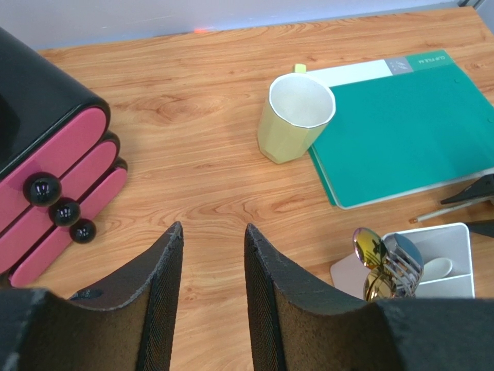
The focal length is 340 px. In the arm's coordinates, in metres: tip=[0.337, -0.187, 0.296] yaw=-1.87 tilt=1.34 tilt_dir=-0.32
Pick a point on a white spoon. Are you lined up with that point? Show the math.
White spoon: at (438, 268)
Spot straight below the gripper: (195, 309)
Gap right in the image ≈ 0.259 m
Gap up in the image ≈ 0.036 m
Image right, in the arm's axes = (cos(yaw), sin(yaw)) = (cos(-1.87), sin(-1.87)) = (-0.295, -0.956)
Image up, in the arm's axes = (-sin(yaw), cos(yaw)) = (0.956, -0.295)
Move = gap right * image right + gap up * image up = 0.259 * (-0.295, -0.956) + 0.036 * (0.956, -0.295) = (-0.042, -0.258) m
New position = tip + move = (0.337, -0.187) + (-0.042, -0.258) = (0.295, -0.445) m
Distance to move = sqrt((-0.042)^2 + (-0.258)^2) = 0.261 m
Lined up (within 0.02 m)? 0.261 >= 0.02, so no
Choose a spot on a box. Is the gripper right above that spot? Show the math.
Box: at (440, 241)
Spot straight below the gripper: (195, 309)
Gap right in the image ≈ 0.257 m
Gap up in the image ≈ 0.062 m
Image right, in the arm's axes = (cos(yaw), sin(yaw)) = (cos(-1.87), sin(-1.87)) = (-0.295, -0.956)
Image up, in the arm's axes = (-sin(yaw), cos(yaw)) = (0.956, -0.295)
Move = gap right * image right + gap up * image up = 0.257 * (-0.295, -0.956) + 0.062 * (0.956, -0.295) = (-0.017, -0.264) m
New position = tip + move = (0.337, -0.187) + (-0.017, -0.264) = (0.320, -0.451) m
Distance to move = sqrt((-0.017)^2 + (-0.264)^2) = 0.265 m
Lined up (within 0.02 m)? 0.265 >= 0.02, so no
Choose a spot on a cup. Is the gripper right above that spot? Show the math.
Cup: at (300, 104)
Spot straight below the gripper: (195, 309)
Gap right in the image ≈ 0.132 m
Gap up in the image ≈ 0.260 m
Image right, in the arm's axes = (cos(yaw), sin(yaw)) = (cos(-1.87), sin(-1.87)) = (-0.295, -0.956)
Image up, in the arm's axes = (-sin(yaw), cos(yaw)) = (0.956, -0.295)
Move = gap right * image right + gap up * image up = 0.132 * (-0.295, -0.956) + 0.260 * (0.956, -0.295) = (0.210, -0.203) m
New position = tip + move = (0.337, -0.187) + (0.210, -0.203) = (0.547, -0.390) m
Distance to move = sqrt(0.210^2 + (-0.203)^2) = 0.292 m
Lined up (within 0.02 m)? 0.292 >= 0.02, so no
